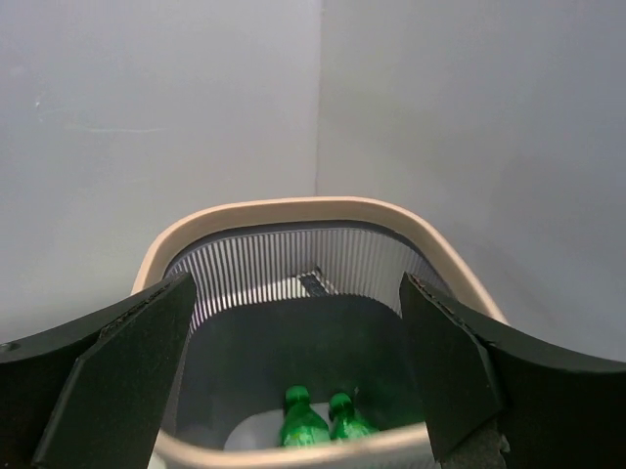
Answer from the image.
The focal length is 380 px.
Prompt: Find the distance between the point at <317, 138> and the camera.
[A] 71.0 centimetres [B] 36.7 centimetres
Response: A

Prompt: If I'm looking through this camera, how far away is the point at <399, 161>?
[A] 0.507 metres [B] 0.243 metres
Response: A

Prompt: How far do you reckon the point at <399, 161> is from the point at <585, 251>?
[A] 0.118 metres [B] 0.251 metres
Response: B

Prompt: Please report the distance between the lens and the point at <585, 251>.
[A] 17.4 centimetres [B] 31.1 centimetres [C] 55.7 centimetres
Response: B

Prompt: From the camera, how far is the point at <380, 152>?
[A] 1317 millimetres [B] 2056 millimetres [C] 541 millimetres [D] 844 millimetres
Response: C

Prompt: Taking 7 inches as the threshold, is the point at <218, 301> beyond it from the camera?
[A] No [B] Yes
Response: B

